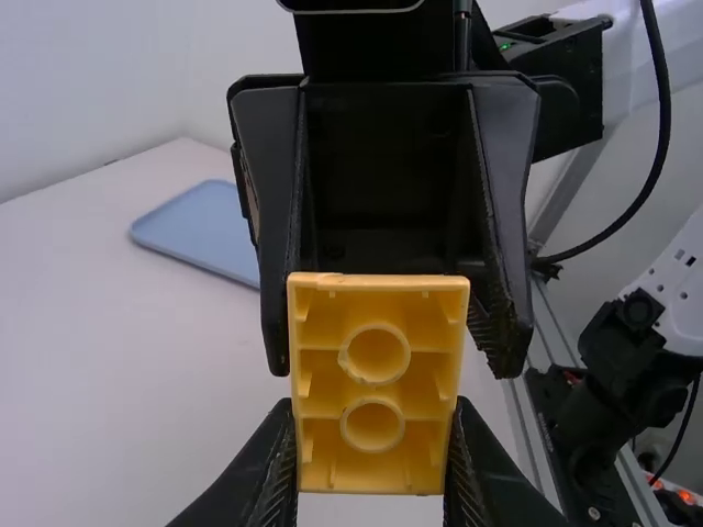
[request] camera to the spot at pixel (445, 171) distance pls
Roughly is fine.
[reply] 14 cm
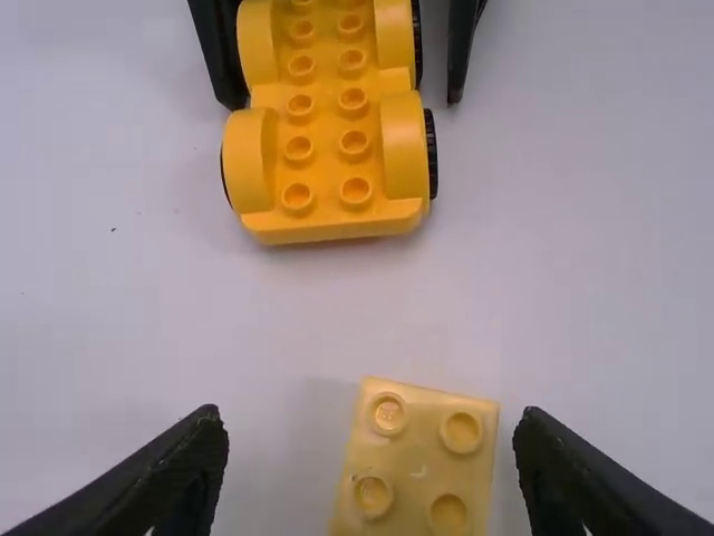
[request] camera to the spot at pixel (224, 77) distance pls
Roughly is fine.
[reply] 15 cm
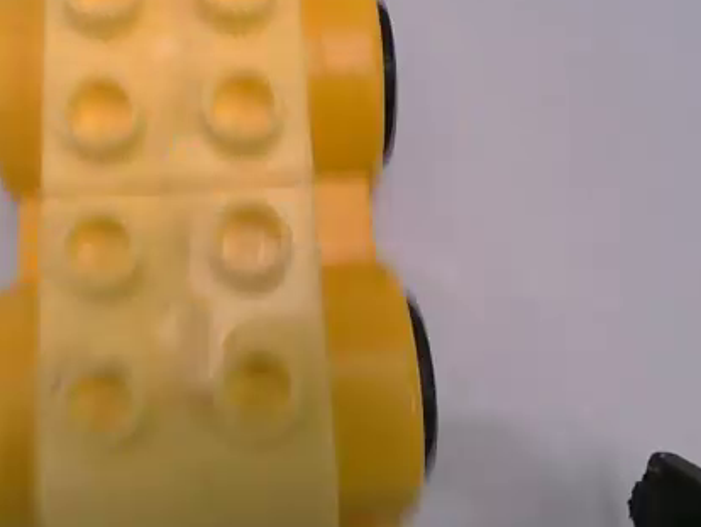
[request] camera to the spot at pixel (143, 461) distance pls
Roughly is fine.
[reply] 7 cm
